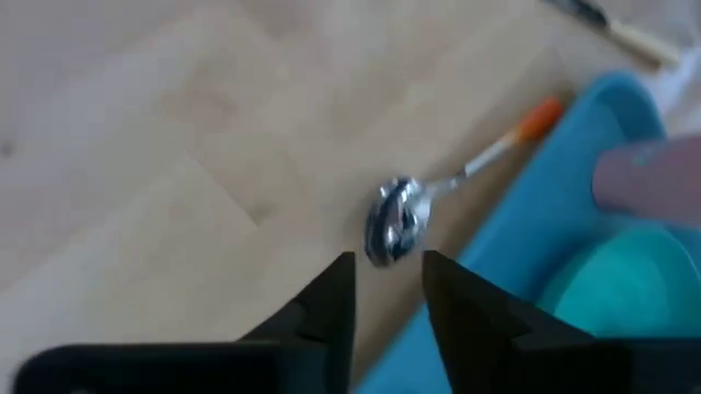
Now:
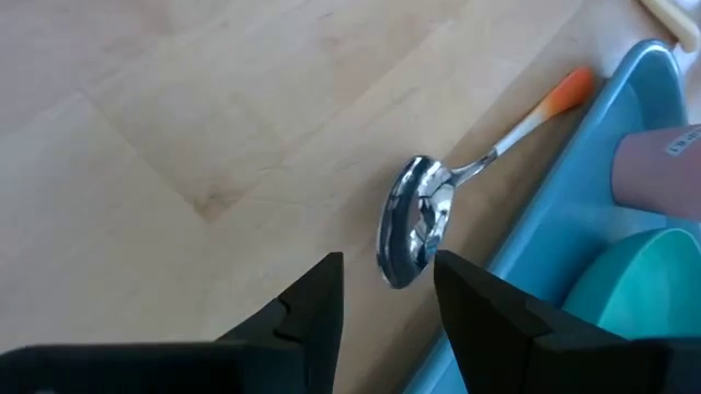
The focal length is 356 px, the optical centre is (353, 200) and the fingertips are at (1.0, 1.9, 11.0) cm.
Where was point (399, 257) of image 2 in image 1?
[379, 247]
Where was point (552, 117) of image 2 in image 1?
[524, 142]
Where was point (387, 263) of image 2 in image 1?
[370, 250]
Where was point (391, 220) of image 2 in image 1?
[373, 222]
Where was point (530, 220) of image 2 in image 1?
[495, 222]
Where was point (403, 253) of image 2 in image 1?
[382, 244]
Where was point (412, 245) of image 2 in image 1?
[390, 238]
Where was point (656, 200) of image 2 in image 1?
[629, 206]
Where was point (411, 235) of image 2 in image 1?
[389, 232]
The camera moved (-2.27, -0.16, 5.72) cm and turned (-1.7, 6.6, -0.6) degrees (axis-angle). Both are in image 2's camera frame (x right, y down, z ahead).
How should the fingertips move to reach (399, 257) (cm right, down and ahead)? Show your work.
In image 1: (379, 247)
Lens distortion: small
Corrected for the turn = (379, 247) rotated by (1.7, -6.6, 0.6) degrees = (337, 236)
Parallax in x = 337 - 399 = -62 px
Pixels from centre = 337 - 353 = -16 px
Depth = (focal length * move right - pixels from centre * move ahead) / parallax = (356 * (-2.27) - (-16) * 5.72) / (-62) = (-808.12 - (-91.52)) / (-62) = -716.6 / (-62) = 11.6 cm
Right of the camera = (x - centre x) * depth / focal length = (399 - 353) * 11.6 / 356 = 1.5 cm
Down from the camera = (y - centre y) * depth / focal length = (257 - 200) * 11.6 / 356 = 1.9 cm
From the fingertips = (right, down, depth) - fingertips = (1.5, 1.9, 11.6) - (1.0, 1.9, 11.0) = (0.5, 0.0, 0.6) cm
Between the fingers? maybe
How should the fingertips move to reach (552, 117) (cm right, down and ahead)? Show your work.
In image 1: (524, 142)
Lens distortion: small
Corrected for the turn = (524, 142) rotated by (1.7, -6.6, 0.6) degrees = (477, 136)
Parallax in x = 477 - 552 = -75 px
Pixels from centre = 477 - 353 = 124 px
Depth = (focal length * move right - pixels from centre * move ahead) / parallax = (356 * (-2.27) - 124 * 5.72) / (-75) = (-808.12 - 709.28) / (-75) = -1517.4 / (-75) = 20.2 cm
Right of the camera ≈ 11.4 cm
Down from the camera ≈ -4.8 cm
From the fingertips = (right, down, depth) - fingertips = (11.4, -4.8, 20.2) - (1.0, 1.9, 11.0) = (10.4, -6.7, 9.2) cm
Between the fingers? no
